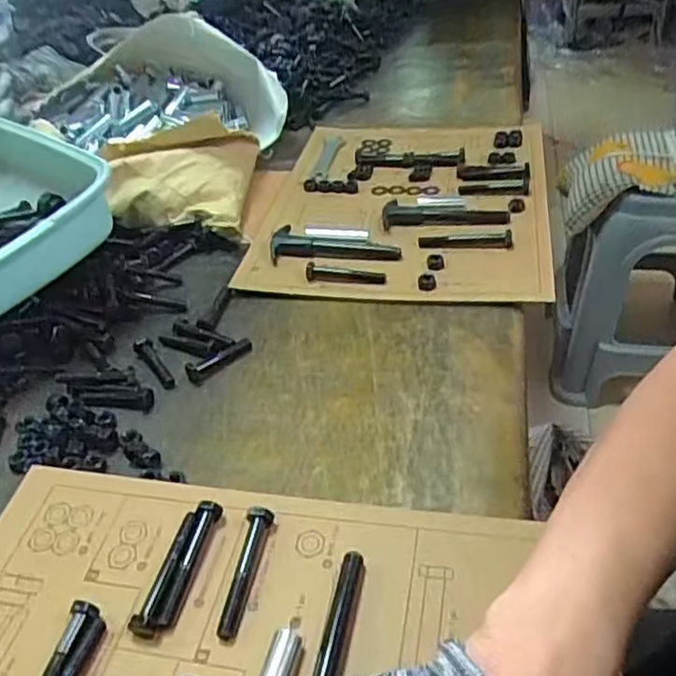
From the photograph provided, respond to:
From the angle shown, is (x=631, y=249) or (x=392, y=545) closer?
(x=392, y=545)

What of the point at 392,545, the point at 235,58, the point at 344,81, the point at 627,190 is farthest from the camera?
the point at 627,190

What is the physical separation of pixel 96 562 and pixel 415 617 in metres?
0.195

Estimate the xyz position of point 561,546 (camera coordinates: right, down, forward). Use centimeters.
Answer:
(9.4, 8.8, 27.6)

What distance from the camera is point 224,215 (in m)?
0.711

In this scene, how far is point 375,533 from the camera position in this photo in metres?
0.388

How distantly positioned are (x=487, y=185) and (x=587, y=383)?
0.911 metres

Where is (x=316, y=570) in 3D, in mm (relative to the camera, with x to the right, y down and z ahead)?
(-12, 134, 379)

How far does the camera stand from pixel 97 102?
0.852 m

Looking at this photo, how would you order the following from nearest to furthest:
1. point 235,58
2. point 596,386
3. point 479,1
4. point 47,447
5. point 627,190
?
point 47,447
point 235,58
point 627,190
point 596,386
point 479,1

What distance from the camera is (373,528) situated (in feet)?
1.285

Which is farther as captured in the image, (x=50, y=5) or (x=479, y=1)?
(x=479, y=1)

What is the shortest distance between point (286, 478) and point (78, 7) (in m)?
1.346

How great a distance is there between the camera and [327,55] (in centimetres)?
116.2

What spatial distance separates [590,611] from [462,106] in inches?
37.58

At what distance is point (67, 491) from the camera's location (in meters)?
0.441

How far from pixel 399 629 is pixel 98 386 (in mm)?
319

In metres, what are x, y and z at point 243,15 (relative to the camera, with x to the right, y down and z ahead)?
(-0.195, -0.665, 1.355)

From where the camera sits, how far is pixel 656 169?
4.384 feet

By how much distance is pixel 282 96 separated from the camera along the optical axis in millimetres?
859

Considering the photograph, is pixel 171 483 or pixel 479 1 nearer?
pixel 171 483

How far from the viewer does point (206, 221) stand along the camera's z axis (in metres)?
0.705

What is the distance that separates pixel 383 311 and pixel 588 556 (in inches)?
13.97
